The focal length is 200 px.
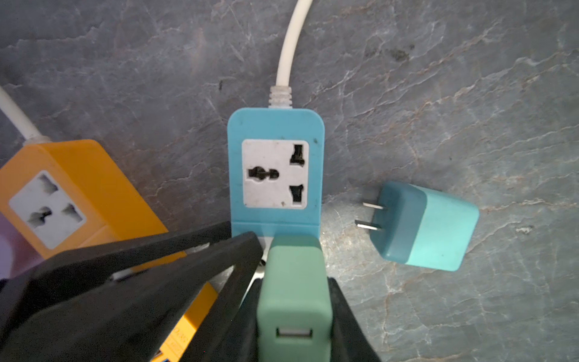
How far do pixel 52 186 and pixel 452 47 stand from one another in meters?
0.24

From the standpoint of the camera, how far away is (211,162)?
0.451 feet

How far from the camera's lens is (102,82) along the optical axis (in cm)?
13.0

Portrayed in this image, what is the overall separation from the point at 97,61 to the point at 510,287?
1.032 ft

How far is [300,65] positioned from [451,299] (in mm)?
188

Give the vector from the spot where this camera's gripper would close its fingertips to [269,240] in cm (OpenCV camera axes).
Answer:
(-1.2, -1.6, 1.8)

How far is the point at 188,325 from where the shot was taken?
12.6 centimetres

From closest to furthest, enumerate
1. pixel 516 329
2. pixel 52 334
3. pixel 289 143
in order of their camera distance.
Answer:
pixel 52 334 → pixel 289 143 → pixel 516 329

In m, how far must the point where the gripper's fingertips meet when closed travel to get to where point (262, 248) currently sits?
0.03

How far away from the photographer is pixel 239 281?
0.10 m

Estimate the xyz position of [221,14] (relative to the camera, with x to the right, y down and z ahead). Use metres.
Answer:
(-0.042, -0.088, 0.120)

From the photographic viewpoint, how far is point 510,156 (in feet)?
0.42

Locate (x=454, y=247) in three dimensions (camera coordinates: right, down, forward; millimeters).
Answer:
(91, 39, 115)

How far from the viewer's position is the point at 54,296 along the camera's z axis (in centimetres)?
8.1

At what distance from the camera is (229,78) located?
127mm

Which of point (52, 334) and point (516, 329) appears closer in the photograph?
point (52, 334)

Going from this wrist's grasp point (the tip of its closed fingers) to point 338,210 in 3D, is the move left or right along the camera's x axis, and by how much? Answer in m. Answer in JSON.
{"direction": "right", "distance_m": 0.033}

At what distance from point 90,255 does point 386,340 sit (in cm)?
19.7

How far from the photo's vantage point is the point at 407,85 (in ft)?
0.41

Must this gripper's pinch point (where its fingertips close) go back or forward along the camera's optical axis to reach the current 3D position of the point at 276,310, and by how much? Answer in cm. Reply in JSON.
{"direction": "back", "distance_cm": 2.6}

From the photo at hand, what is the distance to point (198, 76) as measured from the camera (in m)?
0.13

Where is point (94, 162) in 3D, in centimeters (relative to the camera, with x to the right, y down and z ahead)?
(-12.5, -0.7, 12.8)

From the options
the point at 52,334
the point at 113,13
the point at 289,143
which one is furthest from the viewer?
the point at 113,13

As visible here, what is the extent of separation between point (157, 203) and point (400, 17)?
0.19 metres

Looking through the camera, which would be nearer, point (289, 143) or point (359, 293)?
point (289, 143)

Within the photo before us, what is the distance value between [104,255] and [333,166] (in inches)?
4.92

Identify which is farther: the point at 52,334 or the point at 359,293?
the point at 359,293
